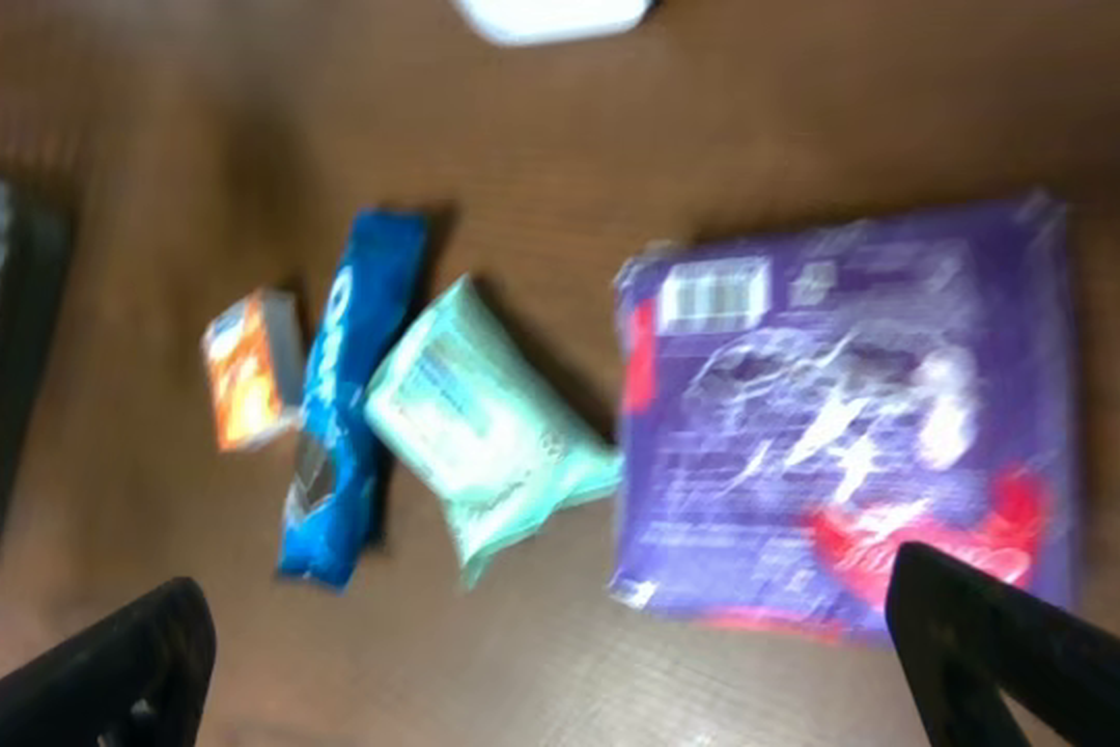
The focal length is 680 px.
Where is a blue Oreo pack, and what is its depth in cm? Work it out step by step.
Location: (339, 469)
Edge pixels: (317, 578), (383, 212)
Size in pixels = sqrt((383 - 317)^2 + (578 - 212)^2) = 372 px
True size: about 18.2 cm
Distance = focal length * true size / size in pixels = 680 * 18.2 / 372 = 33.3 cm
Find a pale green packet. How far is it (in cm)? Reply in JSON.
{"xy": [467, 413], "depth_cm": 28.3}
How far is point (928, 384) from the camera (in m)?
0.181
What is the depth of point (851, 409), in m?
0.189
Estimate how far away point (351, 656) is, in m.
0.338
